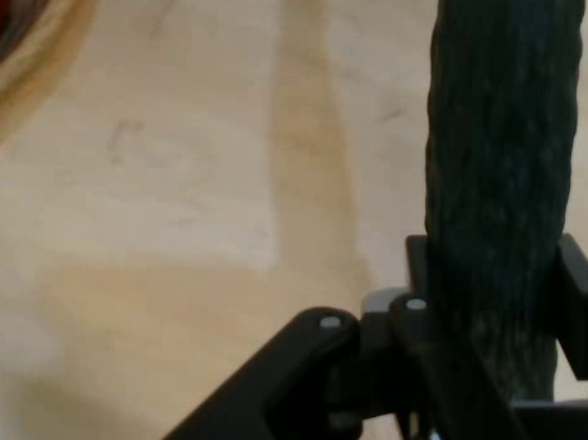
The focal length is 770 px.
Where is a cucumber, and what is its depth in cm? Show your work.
Position in the image: (511, 122)
Edges: (427, 114), (577, 123)
Apparent span = sqrt((577 - 427)^2 + (123 - 114)^2) = 150 px
Real span: about 3.0 cm
Depth = focal length * real span / apparent span = 770 * 3.0 / 150 = 15.4 cm
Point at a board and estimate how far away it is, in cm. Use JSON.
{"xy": [197, 172], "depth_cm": 33.9}
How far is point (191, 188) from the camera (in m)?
0.34
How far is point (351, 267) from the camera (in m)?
0.34
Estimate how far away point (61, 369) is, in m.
0.31
